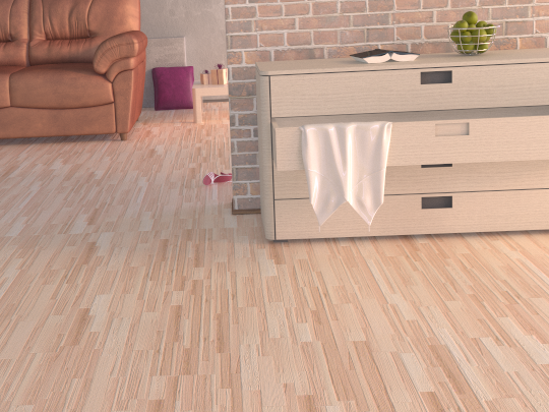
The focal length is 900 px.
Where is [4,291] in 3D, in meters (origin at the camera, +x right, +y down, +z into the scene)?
(-0.84, 0.27, 2.77)

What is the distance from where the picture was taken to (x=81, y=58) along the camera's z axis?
5895 millimetres

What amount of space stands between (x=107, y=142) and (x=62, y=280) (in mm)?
2654

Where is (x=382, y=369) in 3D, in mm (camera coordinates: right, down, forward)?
(250, 381, 2182)

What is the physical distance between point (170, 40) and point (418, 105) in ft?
13.4

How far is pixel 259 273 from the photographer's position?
9.51 ft

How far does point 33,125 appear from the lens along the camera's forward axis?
5.40 meters

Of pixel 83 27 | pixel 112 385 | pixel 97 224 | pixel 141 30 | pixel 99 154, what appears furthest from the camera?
pixel 141 30

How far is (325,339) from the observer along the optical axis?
2.37 m

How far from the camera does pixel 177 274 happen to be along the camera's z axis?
2.91 m

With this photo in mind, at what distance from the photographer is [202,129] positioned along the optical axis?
580 centimetres

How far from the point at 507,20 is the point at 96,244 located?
1777 mm

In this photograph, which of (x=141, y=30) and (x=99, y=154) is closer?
(x=99, y=154)

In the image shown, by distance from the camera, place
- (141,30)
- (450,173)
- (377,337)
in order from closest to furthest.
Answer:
1. (377,337)
2. (450,173)
3. (141,30)

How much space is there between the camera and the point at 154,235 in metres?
3.36

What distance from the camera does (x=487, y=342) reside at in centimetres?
233

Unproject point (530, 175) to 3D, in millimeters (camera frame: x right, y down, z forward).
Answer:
(869, -108, 3194)

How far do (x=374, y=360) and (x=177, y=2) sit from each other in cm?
522

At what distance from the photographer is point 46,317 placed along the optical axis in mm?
2544

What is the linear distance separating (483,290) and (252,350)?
30.7 inches

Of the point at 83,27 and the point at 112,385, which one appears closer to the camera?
the point at 112,385

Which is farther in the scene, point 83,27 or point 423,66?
point 83,27

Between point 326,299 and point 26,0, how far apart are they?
4158mm
